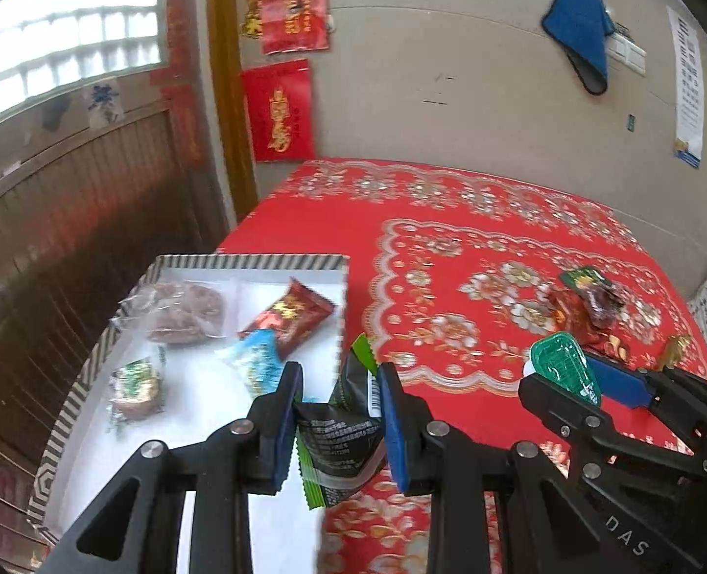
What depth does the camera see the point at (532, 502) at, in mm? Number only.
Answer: 47
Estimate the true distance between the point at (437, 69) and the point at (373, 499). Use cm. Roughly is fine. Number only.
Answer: 74
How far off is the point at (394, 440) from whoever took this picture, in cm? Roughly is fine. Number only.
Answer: 8
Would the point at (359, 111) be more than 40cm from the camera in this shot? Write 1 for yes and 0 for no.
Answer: 1
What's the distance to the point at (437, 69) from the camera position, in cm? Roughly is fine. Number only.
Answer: 52
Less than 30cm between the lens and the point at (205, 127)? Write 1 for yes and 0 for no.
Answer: 0
